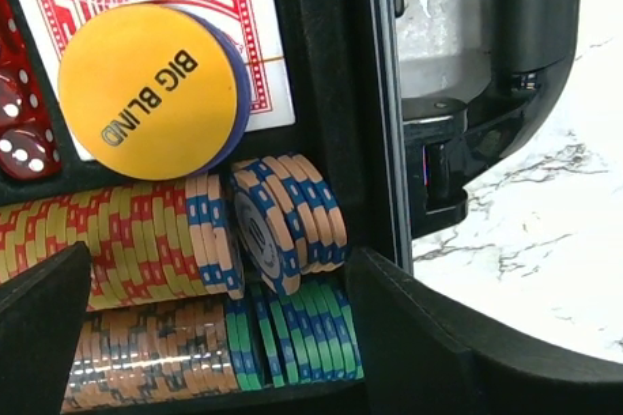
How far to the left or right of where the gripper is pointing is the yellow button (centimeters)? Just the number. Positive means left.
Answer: +1.8
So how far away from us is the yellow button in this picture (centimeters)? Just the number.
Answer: 14.0
